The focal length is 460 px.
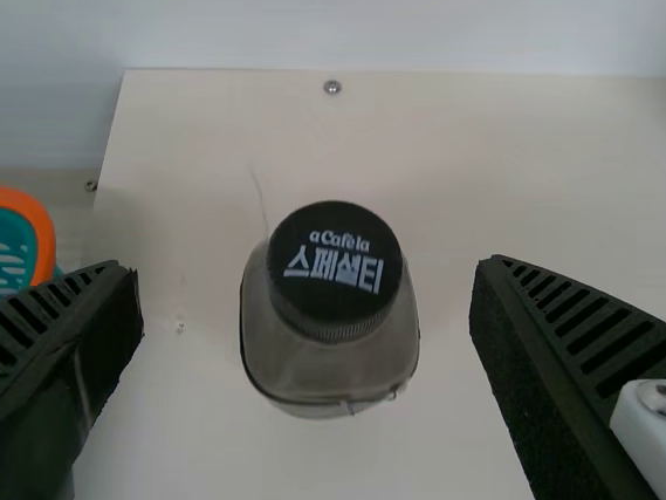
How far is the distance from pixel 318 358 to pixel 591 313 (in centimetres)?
7.9

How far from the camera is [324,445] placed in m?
0.260

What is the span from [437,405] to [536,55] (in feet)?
0.936

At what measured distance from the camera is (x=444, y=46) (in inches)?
13.85

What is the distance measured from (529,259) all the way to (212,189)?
0.225m

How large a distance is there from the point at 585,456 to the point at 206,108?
343 mm

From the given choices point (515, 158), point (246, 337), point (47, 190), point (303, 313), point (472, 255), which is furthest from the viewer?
point (47, 190)

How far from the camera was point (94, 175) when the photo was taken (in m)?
0.475

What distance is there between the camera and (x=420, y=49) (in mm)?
353

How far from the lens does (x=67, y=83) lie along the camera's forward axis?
0.374 metres

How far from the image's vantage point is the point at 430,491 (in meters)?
0.253

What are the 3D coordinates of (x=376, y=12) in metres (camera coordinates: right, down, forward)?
(0.031, -0.172, 0.322)

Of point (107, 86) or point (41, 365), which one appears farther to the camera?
point (107, 86)

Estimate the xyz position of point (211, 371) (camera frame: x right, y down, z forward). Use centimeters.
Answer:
(-7.2, 7.2, 27.3)

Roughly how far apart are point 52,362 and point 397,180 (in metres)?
0.278

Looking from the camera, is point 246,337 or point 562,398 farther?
point 246,337

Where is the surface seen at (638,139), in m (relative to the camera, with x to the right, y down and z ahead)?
(0.245, -0.088, 0.357)

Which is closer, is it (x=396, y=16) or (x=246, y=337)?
(x=246, y=337)

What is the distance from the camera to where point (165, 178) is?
323 mm

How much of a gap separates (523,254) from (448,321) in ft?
0.243

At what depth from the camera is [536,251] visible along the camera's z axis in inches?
12.35

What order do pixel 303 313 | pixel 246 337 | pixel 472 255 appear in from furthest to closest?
pixel 472 255 > pixel 246 337 > pixel 303 313

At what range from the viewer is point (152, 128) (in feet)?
1.114
